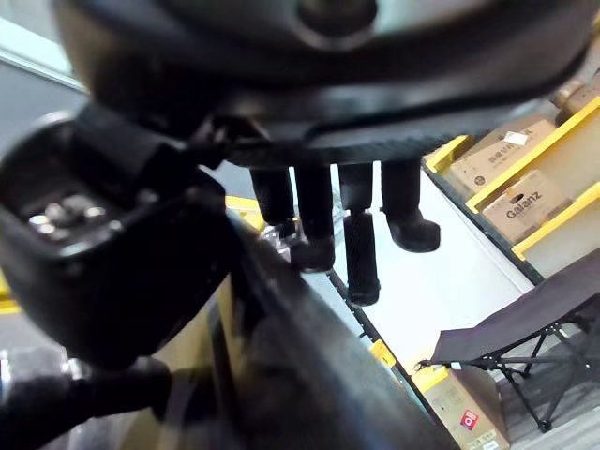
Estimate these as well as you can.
[request] How far into the scene is pixel (177, 331), counting from the camera, in inches? No need to be exact. Format: JSON
[reply] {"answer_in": 3}
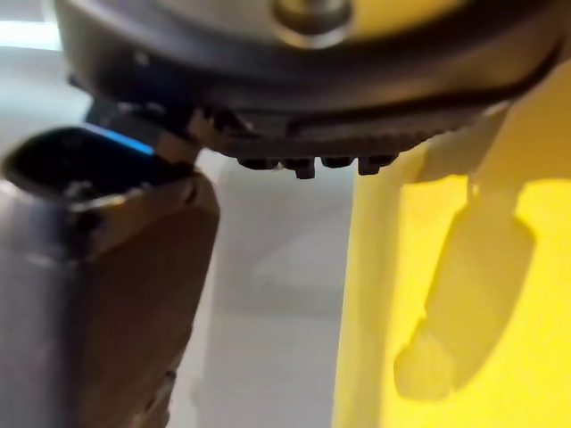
[request] How far into the scene is pixel (497, 230), counting from the camera, in inches? No need to be exact. Format: JSON
[reply] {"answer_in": 4}
